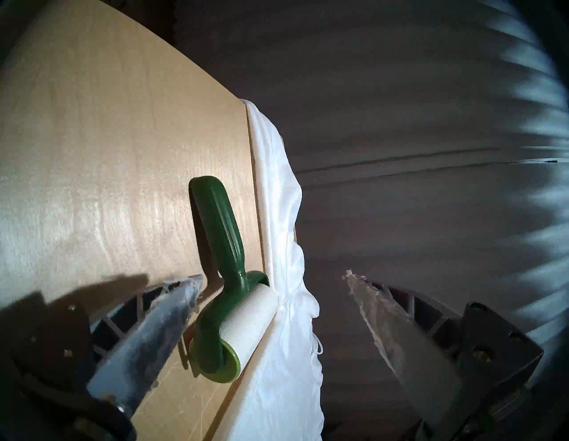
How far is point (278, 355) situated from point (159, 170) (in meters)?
0.318

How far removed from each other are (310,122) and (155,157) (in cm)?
103.4

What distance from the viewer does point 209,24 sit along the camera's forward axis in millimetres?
1063

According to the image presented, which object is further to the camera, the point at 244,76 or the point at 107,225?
the point at 244,76

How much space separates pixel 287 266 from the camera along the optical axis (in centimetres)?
42.1

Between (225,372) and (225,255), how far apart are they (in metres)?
0.089

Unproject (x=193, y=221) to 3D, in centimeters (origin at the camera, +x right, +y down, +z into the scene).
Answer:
(-7.5, 0.2, 18.2)

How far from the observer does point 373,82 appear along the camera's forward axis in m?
0.955

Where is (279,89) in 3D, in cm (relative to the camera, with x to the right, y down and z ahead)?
(-0.6, -66.1, 105.8)

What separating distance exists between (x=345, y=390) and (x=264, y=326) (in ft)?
4.868

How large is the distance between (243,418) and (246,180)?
27.7cm

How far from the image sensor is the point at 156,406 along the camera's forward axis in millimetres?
114

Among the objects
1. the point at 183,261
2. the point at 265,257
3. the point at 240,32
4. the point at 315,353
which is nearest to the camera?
the point at 183,261

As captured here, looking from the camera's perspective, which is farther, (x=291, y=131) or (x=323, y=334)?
(x=323, y=334)

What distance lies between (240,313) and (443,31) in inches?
59.14

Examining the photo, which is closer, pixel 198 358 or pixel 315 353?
pixel 198 358

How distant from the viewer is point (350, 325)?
3.879 feet

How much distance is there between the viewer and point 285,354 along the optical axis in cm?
35.4

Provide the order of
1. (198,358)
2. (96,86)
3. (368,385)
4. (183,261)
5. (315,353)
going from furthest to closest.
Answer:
(368,385) → (315,353) → (183,261) → (198,358) → (96,86)

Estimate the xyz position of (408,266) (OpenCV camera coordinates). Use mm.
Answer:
(660, 246, 1069)

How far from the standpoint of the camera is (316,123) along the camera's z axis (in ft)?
3.435

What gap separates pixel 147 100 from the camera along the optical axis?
140 mm

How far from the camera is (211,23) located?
1.060 m
